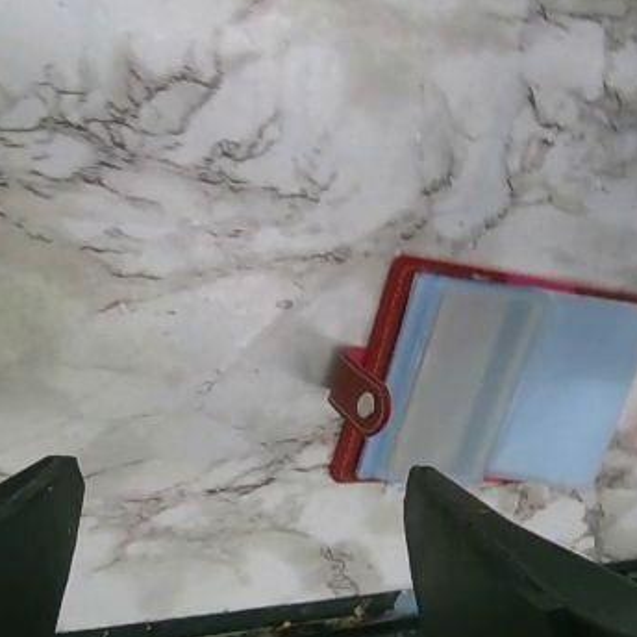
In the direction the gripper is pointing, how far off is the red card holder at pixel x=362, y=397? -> 94 millimeters.
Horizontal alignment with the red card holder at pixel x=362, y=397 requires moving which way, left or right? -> Right.
